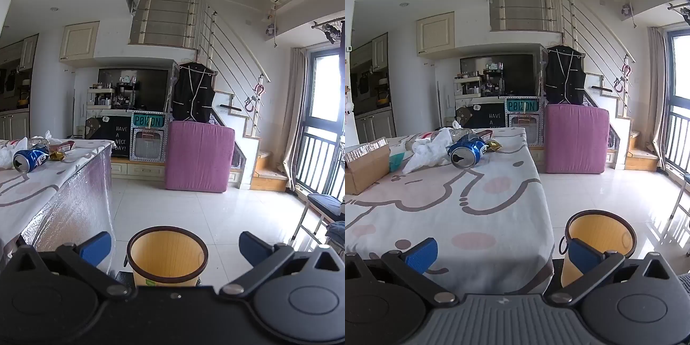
Question: Camera distance of the crushed blue can seen at x=466, y=154? Measure in meters. No need to be exact. Just the number.
Answer: 0.4

Question: Find the depth of point x=529, y=63. Measure in meters. No need to be exact. Just the number.
Answer: 2.3

Question: Find which of point x=448, y=277 and the table seen at x=450, y=212 lies farther from the camera.
Answer: table seen at x=450, y=212

Question: Need depth of point x=434, y=224 from the camera. Measure in meters. No need to be exact. Just the number.
Answer: 0.2

Question: please estimate depth for point x=613, y=58
Measure in meters. No need to be exact. Just the number.
Answer: 1.9

Question: Which of these two is further from the camera: point x=584, y=53, point x=456, y=100?
Answer: point x=456, y=100

Question: camera to point x=459, y=55 distance pls
Measure in meters. No need to be exact. Just the number.
Answer: 2.2

